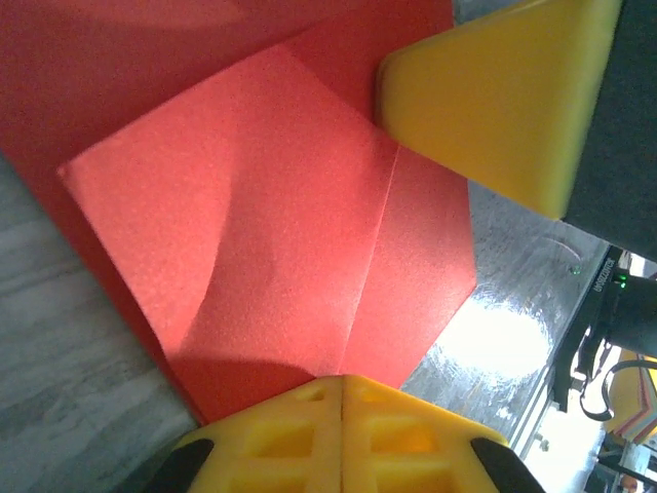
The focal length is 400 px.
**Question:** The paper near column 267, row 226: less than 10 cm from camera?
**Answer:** Yep

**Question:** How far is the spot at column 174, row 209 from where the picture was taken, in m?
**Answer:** 0.057 m

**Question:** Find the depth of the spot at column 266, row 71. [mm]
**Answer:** 64 mm

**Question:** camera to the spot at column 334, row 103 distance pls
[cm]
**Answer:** 7.6 cm

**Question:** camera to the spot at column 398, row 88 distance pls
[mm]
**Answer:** 77 mm

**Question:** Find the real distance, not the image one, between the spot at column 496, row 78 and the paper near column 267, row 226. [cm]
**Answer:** 4.5 cm

